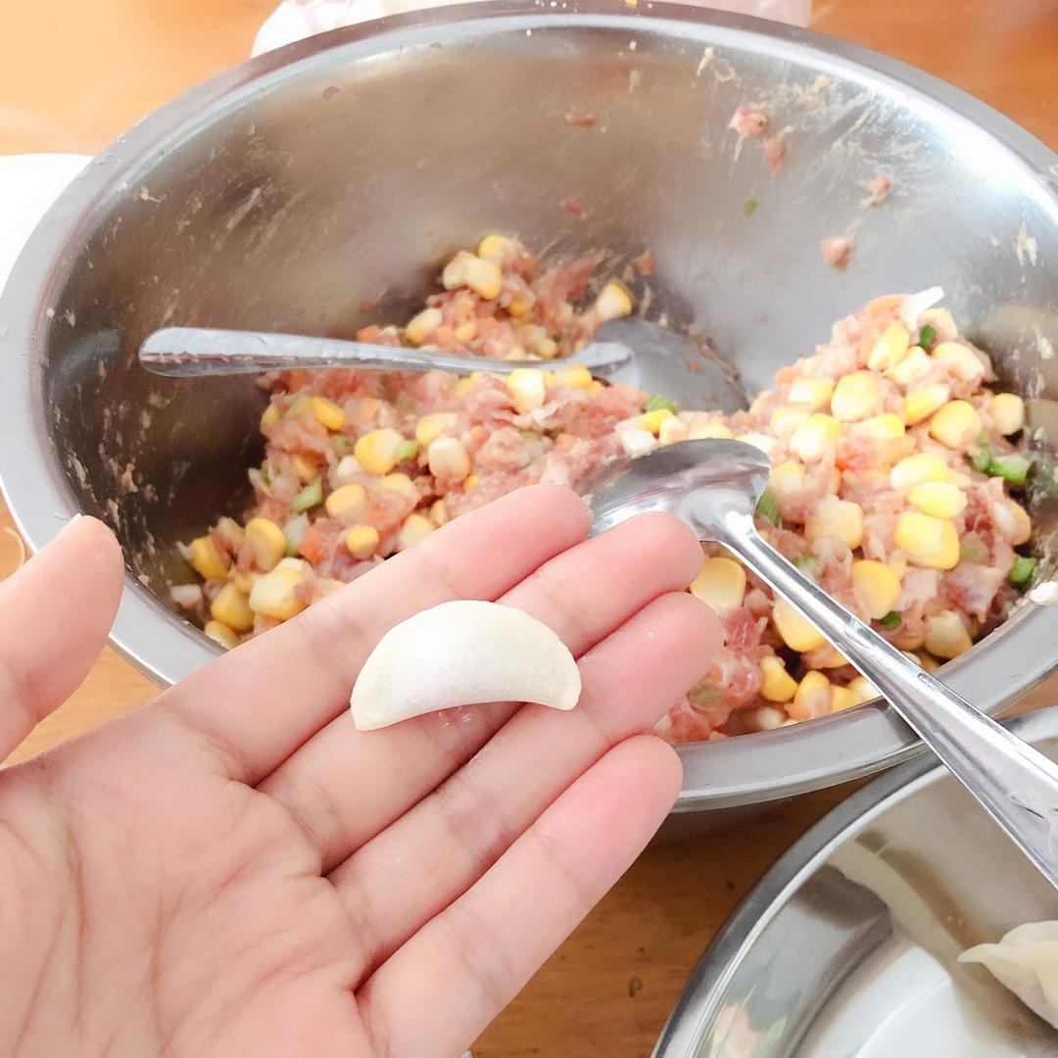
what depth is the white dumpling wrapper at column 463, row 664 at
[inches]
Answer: 11.9 inches
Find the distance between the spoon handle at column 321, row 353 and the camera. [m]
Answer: 0.392 metres
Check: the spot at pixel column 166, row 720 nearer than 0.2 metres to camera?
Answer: No
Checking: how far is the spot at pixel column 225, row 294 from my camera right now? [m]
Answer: 0.407 metres
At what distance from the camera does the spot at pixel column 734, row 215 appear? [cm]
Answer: 44.0 centimetres
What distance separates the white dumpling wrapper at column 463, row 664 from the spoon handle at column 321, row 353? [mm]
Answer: 123 millimetres
